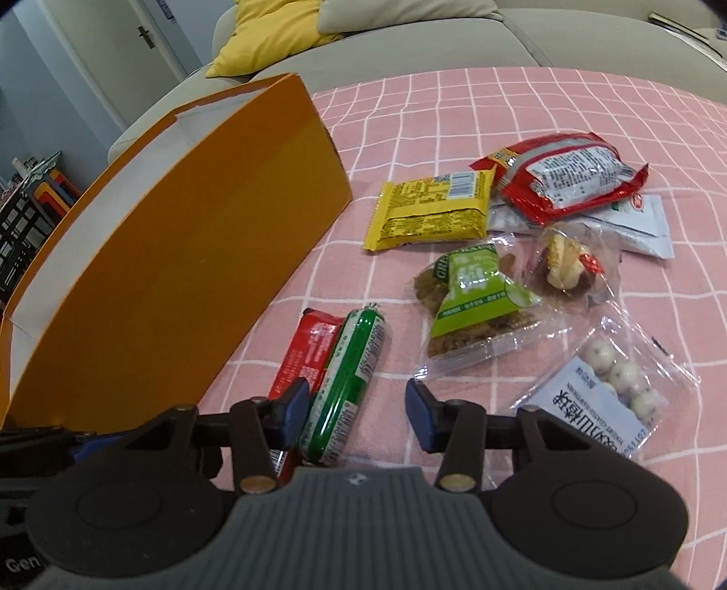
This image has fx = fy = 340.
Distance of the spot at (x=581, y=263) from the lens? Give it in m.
0.144 metres
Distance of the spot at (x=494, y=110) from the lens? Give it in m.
0.283 metres
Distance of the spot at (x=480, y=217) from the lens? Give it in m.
0.186 metres
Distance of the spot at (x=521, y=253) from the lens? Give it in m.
0.186 metres
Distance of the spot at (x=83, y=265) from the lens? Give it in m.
0.264 metres
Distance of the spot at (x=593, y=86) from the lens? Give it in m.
0.270 metres
